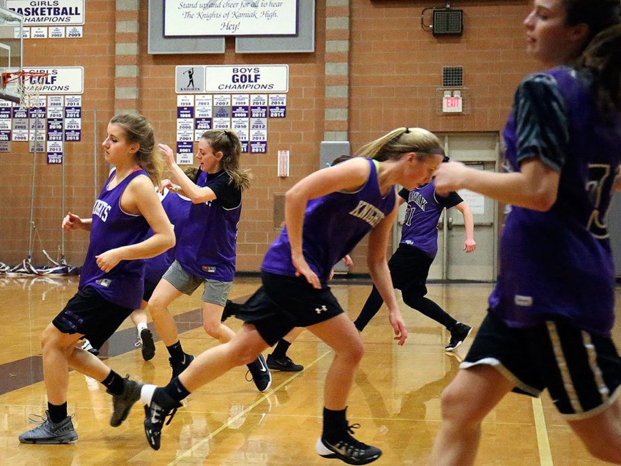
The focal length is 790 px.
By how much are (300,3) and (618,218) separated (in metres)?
6.45

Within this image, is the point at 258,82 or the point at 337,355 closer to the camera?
the point at 337,355

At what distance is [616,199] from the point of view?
13054 millimetres

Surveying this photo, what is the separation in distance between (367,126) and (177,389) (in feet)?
34.9

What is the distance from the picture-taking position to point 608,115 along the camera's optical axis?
1.95m

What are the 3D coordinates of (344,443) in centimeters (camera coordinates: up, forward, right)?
(-88, 330, 14)

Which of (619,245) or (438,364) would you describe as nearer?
(438,364)

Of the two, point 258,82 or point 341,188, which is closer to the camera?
point 341,188

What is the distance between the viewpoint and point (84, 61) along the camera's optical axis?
14120 mm

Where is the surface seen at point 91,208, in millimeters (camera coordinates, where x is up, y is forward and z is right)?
(448, 14112, -3943)

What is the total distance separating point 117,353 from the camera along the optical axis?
242 inches

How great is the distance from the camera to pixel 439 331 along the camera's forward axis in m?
7.70

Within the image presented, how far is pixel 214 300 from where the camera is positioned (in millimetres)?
5038

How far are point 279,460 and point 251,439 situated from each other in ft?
1.21

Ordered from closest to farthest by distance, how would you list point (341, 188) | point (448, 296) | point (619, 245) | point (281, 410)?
point (341, 188)
point (281, 410)
point (448, 296)
point (619, 245)

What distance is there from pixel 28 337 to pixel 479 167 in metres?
8.70

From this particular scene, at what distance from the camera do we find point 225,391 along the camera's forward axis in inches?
192

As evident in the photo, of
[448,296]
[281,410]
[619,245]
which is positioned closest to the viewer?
[281,410]

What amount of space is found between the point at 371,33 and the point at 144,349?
29.9 feet

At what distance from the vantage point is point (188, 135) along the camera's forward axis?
13.9 metres

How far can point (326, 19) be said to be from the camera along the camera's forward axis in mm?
13430

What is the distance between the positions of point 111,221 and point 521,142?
7.41 ft

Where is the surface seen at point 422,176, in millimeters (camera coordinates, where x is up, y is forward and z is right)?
(230, 3212, 458)
